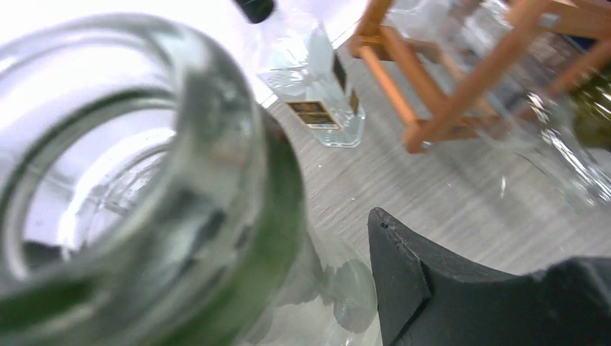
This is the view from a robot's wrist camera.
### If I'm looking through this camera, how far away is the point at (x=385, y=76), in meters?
0.268 meters.

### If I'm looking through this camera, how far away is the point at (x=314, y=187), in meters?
0.451 meters.

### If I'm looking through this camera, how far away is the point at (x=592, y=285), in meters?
0.035 meters.

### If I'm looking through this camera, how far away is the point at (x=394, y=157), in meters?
0.416 meters.

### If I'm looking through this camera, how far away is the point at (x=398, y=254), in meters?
0.096 meters.

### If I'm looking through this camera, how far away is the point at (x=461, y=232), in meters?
0.355 meters.

